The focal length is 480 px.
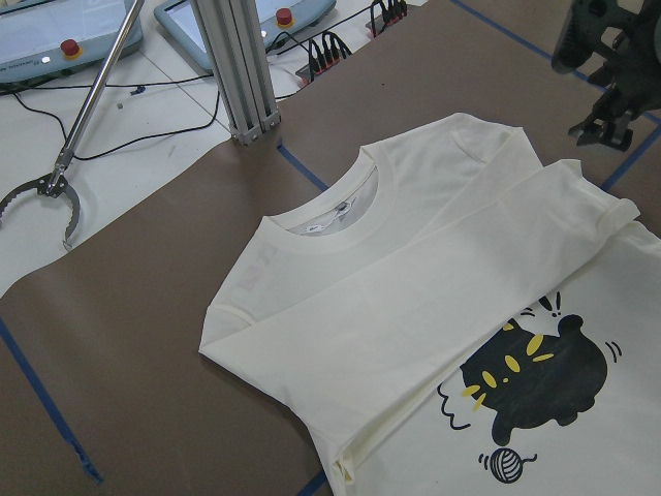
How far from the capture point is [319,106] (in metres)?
0.593

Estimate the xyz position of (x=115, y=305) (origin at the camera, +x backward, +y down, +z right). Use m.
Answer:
(-0.468, 0.053, -0.211)

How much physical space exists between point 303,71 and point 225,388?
0.515 meters

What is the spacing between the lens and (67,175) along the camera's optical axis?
2.152 feet

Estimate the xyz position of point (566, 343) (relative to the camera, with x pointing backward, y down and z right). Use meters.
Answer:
(-0.494, 0.095, 0.242)

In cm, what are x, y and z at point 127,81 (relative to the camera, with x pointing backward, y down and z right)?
(-73.7, -26.1, -31.3)

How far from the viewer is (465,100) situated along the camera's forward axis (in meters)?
0.619

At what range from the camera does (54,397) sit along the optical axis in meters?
0.429

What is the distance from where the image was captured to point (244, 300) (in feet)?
1.582

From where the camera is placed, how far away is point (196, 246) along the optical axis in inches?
19.76

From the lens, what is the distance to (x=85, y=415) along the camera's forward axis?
1.395 feet

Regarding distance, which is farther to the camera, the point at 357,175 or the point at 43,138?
the point at 43,138

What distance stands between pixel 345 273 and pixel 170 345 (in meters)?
0.186

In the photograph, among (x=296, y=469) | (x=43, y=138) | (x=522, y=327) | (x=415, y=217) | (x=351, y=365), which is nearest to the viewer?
(x=296, y=469)

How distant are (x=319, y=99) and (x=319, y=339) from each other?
302 millimetres

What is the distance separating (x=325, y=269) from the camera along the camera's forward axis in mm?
504

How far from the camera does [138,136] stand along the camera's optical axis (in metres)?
0.687

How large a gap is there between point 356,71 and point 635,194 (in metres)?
0.377

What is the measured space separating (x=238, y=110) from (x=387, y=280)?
9.87 inches

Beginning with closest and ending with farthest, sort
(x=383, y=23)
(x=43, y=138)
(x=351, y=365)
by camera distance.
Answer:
(x=351, y=365), (x=43, y=138), (x=383, y=23)

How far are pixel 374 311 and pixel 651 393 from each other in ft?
0.948

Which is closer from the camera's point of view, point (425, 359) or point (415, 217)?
point (425, 359)
